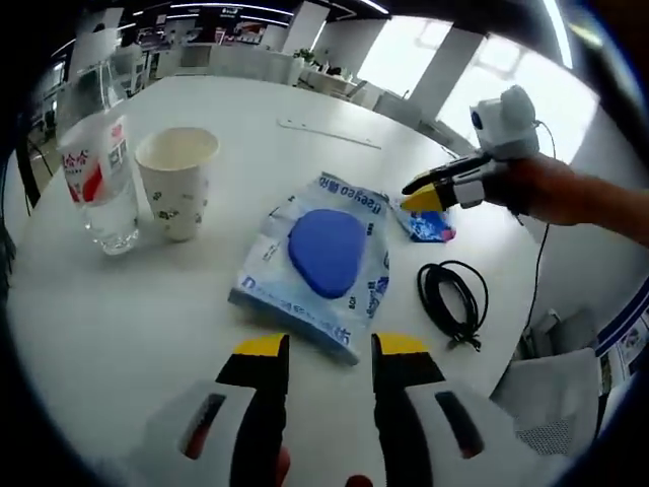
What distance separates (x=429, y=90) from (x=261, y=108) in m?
3.058

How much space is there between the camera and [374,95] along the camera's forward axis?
3.243 metres

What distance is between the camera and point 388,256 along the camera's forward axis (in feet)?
0.833

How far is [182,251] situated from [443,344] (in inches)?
10.94

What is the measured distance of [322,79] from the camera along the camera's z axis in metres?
2.988

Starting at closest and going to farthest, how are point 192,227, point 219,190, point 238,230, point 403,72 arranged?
point 192,227 → point 238,230 → point 219,190 → point 403,72

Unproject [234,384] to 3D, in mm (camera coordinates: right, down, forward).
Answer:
(-36, 52, 61)

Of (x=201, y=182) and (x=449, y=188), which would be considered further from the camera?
(x=449, y=188)

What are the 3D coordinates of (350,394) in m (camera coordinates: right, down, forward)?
(0.015, 0.114, 0.133)

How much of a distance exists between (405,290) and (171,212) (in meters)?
0.238

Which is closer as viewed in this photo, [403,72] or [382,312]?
[382,312]

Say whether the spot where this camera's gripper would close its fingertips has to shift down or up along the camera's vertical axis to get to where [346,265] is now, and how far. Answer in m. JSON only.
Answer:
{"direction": "up", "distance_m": 0.030}

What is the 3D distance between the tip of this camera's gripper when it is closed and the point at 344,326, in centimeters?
4.3

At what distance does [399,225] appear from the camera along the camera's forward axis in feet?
1.019

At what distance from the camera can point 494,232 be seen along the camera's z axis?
0.553 m

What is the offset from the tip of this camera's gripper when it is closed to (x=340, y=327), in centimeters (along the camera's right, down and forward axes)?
(1.0, 1.5, 3.6)

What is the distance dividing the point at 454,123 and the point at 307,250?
10.067 ft

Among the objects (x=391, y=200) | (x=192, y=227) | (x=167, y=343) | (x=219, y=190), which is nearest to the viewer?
(x=167, y=343)

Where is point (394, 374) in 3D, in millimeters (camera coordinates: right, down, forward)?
(25, 52, 71)

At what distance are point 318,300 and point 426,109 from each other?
3294mm

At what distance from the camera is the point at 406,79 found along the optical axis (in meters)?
2.694

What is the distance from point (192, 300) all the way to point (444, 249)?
35.5cm

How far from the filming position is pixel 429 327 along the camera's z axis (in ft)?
0.670

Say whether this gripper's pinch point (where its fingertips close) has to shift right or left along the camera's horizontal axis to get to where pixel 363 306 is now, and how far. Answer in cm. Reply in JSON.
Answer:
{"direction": "right", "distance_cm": 3.1}

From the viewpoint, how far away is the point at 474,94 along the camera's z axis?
180.7cm

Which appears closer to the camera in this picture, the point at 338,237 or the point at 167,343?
the point at 167,343

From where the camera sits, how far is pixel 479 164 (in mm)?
195
